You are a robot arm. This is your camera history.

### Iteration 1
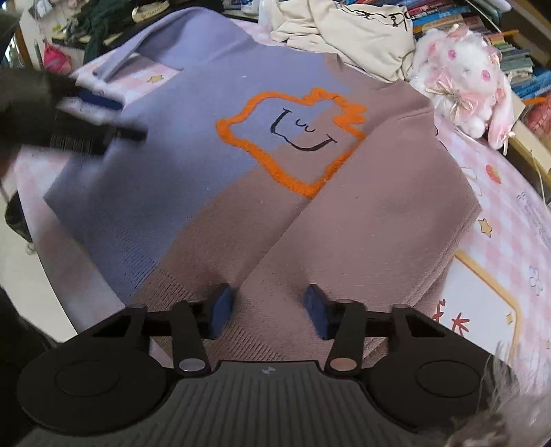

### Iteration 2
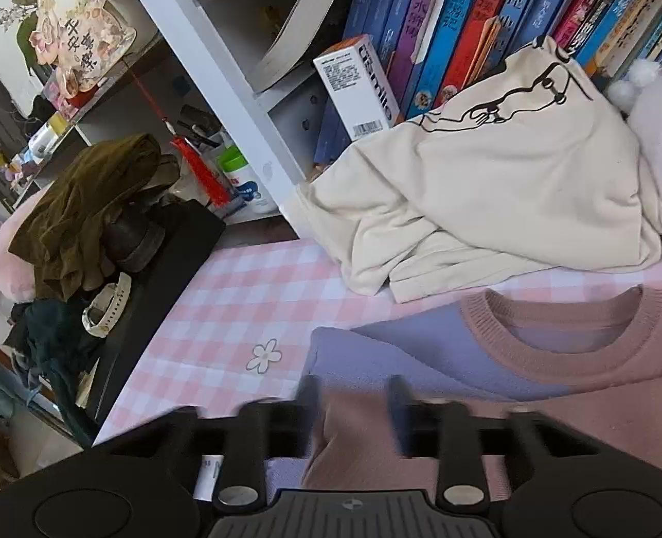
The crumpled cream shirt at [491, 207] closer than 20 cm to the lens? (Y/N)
N

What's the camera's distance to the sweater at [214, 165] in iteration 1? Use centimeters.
Seen from the camera, the sweater at [214, 165] in iteration 1 lies at a depth of 21 cm.

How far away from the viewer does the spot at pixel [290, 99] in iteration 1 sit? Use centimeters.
Along the camera's viewing axis, the spot at pixel [290, 99] in iteration 1 is 27 cm out.

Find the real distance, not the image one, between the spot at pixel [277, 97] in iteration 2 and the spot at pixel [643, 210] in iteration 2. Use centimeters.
A string stretched from the spot at pixel [277, 97] in iteration 2 to the spot at pixel [643, 210] in iteration 2 would measure 36 cm.

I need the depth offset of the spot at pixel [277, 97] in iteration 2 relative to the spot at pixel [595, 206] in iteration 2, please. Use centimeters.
The spot at pixel [277, 97] in iteration 2 is more remote from the camera than the spot at pixel [595, 206] in iteration 2 by 15 cm.

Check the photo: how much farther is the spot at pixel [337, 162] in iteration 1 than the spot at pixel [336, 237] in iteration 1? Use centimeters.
Depth-wise, the spot at pixel [337, 162] in iteration 1 exceeds the spot at pixel [336, 237] in iteration 1 by 6 cm.

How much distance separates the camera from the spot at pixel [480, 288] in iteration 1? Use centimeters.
From the look of it, the spot at pixel [480, 288] in iteration 1 is 18 cm from the camera.

